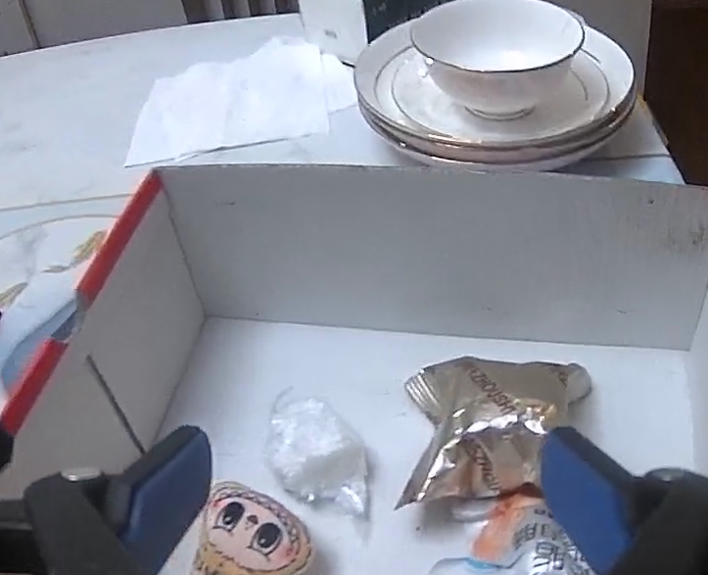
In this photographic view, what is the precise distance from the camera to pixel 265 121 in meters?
0.57

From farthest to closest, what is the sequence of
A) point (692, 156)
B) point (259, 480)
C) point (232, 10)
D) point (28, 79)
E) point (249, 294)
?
1. point (692, 156)
2. point (232, 10)
3. point (28, 79)
4. point (249, 294)
5. point (259, 480)

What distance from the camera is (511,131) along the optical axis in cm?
46.9

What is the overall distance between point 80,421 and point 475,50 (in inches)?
14.09

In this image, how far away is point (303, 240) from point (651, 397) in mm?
194

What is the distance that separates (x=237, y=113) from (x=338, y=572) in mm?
402

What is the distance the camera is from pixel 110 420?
0.32 m

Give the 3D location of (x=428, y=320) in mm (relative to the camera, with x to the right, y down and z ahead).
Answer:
(40, 18, 388)

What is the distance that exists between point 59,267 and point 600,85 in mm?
397

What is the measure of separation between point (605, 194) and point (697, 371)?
0.347ft

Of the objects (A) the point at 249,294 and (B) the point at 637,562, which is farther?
(A) the point at 249,294

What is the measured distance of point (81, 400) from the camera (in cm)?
29.8

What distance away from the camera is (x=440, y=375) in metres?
0.34

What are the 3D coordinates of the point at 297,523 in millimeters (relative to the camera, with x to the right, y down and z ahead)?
(-24, 99, 294)

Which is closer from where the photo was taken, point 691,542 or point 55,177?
point 691,542

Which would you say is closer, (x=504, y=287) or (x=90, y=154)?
(x=504, y=287)

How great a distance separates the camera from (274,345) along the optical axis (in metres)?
0.40

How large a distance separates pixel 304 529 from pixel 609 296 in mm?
184

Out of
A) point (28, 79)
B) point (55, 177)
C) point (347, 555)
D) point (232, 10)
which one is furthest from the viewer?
point (232, 10)

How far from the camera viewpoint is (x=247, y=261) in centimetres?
38.6

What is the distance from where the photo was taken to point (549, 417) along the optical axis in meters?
0.29

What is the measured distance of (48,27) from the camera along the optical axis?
141.0 centimetres

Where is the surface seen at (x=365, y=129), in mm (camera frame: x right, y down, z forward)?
(9, -121, 554)
